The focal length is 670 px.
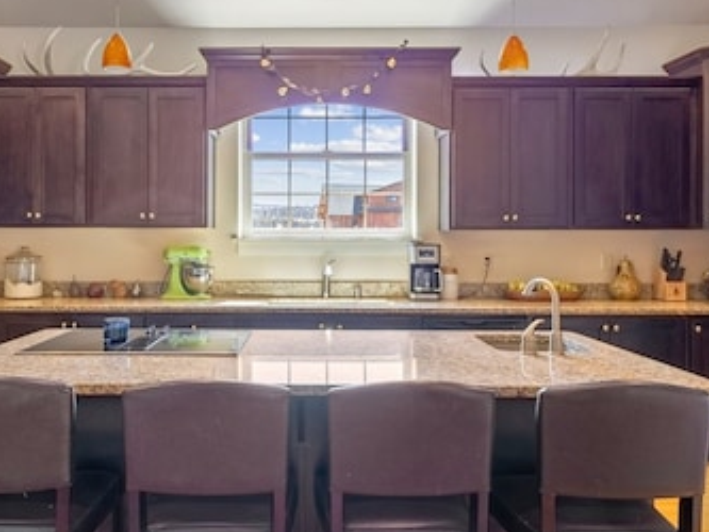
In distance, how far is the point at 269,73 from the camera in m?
4.09

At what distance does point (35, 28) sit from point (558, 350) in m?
4.17

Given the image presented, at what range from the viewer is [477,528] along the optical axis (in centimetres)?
182

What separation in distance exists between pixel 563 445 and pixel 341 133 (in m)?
3.55

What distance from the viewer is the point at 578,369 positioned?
223 centimetres

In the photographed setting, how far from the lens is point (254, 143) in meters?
4.87

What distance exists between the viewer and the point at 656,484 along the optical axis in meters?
1.81

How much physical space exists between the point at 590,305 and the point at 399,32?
7.46ft

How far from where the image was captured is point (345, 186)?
4957 mm

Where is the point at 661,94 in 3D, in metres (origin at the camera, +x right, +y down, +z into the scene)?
(1.99, -1.13, 4.54)

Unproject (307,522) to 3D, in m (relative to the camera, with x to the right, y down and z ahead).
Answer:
(-0.15, 0.80, 2.13)

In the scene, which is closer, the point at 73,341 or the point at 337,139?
the point at 73,341

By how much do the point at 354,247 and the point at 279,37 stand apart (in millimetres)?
1618

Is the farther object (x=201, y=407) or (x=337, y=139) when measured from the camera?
(x=337, y=139)

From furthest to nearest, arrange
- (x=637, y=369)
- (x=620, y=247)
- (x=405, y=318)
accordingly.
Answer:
(x=620, y=247)
(x=405, y=318)
(x=637, y=369)

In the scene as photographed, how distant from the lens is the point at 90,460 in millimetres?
2158

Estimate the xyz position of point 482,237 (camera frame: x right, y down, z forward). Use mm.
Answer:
(897, -212, 4885)

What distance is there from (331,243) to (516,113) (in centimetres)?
153

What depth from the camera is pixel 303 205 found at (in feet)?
16.2

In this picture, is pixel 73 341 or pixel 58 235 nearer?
pixel 73 341

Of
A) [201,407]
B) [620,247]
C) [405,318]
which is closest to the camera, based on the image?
[201,407]

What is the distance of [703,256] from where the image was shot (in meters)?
4.94

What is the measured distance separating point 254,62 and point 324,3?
817 mm
